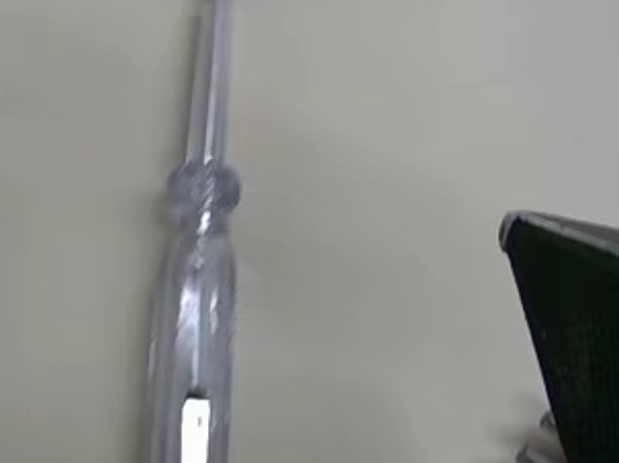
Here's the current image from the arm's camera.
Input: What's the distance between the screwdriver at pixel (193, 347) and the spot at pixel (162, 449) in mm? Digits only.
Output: 19
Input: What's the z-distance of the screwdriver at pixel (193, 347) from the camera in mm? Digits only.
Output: 143
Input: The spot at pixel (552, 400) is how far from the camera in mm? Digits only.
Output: 94
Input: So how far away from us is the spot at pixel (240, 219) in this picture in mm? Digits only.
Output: 154
